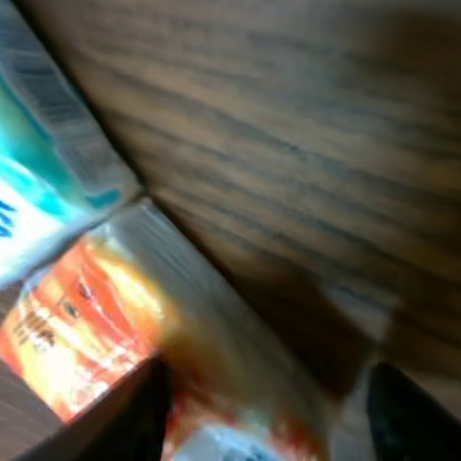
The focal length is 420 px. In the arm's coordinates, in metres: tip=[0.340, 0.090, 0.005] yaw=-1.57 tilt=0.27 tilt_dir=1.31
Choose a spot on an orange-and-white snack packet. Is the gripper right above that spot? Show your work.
Orange-and-white snack packet: at (131, 302)
Spot straight below the gripper: (270, 381)
Gap right in the picture ~ -0.030 m
Gap up in the picture ~ 0.019 m
Picture right, in the arm's axes = (cos(yaw), sin(yaw)) = (cos(-1.57), sin(-1.57)) = (0.001, -1.000)
Picture up, in the arm's axes = (-sin(yaw), cos(yaw)) = (1.000, 0.001)
Move = gap right * picture right + gap up * picture up = -0.030 * (0.001, -1.000) + 0.019 * (1.000, 0.001) = (0.019, 0.030) m
New position = tip + move = (0.340, 0.090) + (0.019, 0.030) = (0.359, 0.120) m
Length of the move = sqrt(0.019**2 + 0.030**2) = 0.036 m
Lined up (within 0.02 m)? 0.036 >= 0.02, so no
